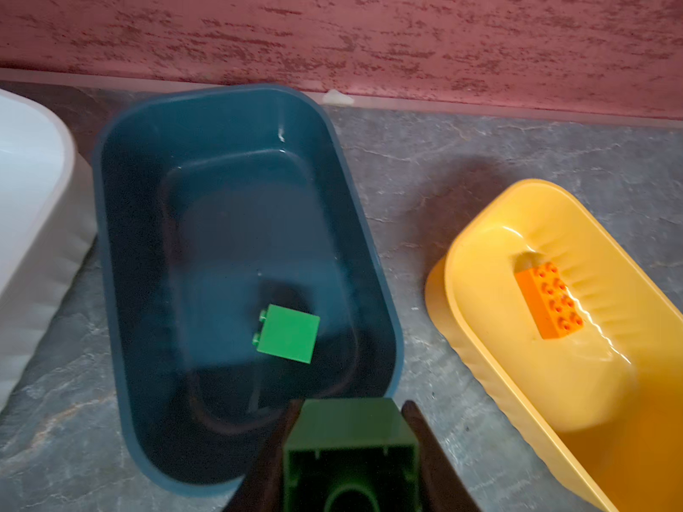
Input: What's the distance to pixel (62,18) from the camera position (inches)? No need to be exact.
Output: Pixel (62,18) sits 10 inches from the camera.
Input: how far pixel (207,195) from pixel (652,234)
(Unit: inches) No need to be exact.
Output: From pixel (207,195) to pixel (652,234) it is 20 inches.
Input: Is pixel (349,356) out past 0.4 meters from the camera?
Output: No
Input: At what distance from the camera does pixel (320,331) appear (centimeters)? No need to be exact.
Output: Looking through the camera, pixel (320,331) is about 24 centimeters away.
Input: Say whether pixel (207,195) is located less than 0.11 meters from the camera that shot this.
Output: No
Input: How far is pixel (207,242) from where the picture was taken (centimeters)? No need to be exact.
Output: The range from the camera to pixel (207,242) is 25 centimeters.
